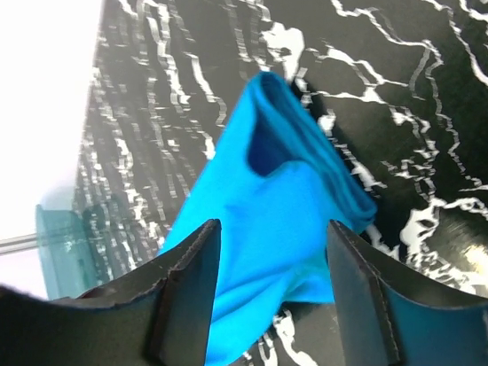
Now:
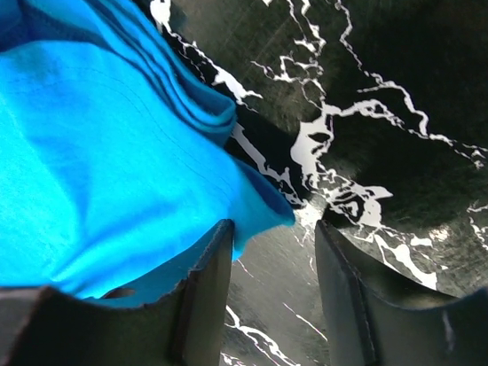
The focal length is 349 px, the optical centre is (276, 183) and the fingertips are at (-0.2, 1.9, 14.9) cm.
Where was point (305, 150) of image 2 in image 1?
[413, 233]
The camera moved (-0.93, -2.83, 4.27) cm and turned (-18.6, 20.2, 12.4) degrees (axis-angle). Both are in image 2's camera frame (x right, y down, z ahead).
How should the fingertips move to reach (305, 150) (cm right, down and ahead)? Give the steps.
Match in image 1: (413, 233)
Lens distortion: small
With the camera's turn undone = (413, 233) rotated by (18.6, -20.2, -12.4) degrees = (279, 103)
Disparity in y = 103 - 150 = -47 px
Pixels from centre = 103 - 183 = -80 px
Depth = (focal length * move down - pixels from centre * move ahead) / disparity = (349 * (-2.83) - (-80) * 4.27) / (-47) = (-987.67 - (-341.6)) / (-47) = -646.07 / (-47) = 13.7 cm
Right of the camera = (x - centre x) * depth / focal length = (305 - 276) * 13.7 / 349 = 1.1 cm
Down from the camera = (y - centre y) * depth / focal length = (150 - 183) * 13.7 / 349 = -1.3 cm
From the fingertips = (right, down, depth) - fingertips = (1.1, -1.3, 13.7) - (-0.2, 1.9, 14.9) = (1.3, -3.2, -1.2) cm
Between the fingers? no
